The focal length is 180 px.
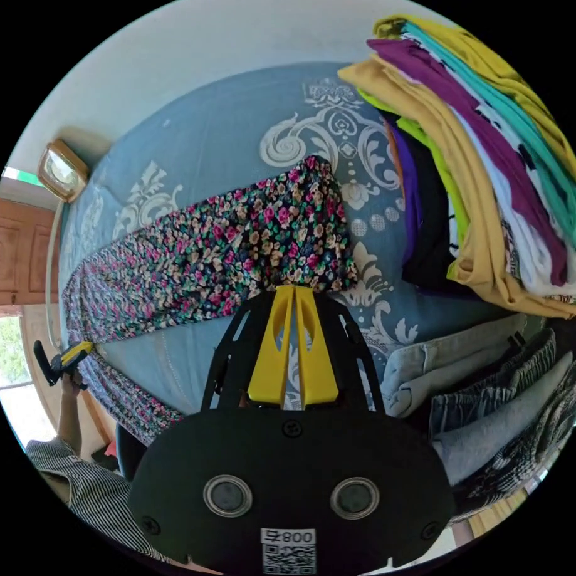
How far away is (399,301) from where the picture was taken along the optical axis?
0.139 meters

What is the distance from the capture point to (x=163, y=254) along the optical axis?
191 mm

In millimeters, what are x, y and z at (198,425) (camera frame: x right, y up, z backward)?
(-29, -43, -41)

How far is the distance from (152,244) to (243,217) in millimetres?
142

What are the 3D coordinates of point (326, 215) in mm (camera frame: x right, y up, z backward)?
(34, 64, -145)

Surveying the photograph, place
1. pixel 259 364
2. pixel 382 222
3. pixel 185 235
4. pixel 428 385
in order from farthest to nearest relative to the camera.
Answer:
pixel 185 235 → pixel 382 222 → pixel 428 385 → pixel 259 364

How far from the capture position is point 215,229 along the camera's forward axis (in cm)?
16.6

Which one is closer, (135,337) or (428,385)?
(428,385)

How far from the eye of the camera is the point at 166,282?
0.181 m

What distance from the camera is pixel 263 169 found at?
16.7cm

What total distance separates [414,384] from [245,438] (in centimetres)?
11.8

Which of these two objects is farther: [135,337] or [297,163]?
[135,337]

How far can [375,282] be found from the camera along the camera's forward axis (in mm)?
143

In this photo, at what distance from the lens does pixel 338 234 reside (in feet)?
0.480

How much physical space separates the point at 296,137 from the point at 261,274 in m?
0.165

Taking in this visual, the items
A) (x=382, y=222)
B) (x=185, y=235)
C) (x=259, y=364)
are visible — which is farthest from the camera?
(x=185, y=235)

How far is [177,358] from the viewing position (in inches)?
7.26

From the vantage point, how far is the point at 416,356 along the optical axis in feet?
0.367

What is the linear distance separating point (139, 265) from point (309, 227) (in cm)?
24.3

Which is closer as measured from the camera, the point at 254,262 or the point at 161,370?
the point at 254,262

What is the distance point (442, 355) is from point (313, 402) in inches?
5.28

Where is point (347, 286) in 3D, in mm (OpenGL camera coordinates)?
(51, 1, -146)

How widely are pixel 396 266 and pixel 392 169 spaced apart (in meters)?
0.107
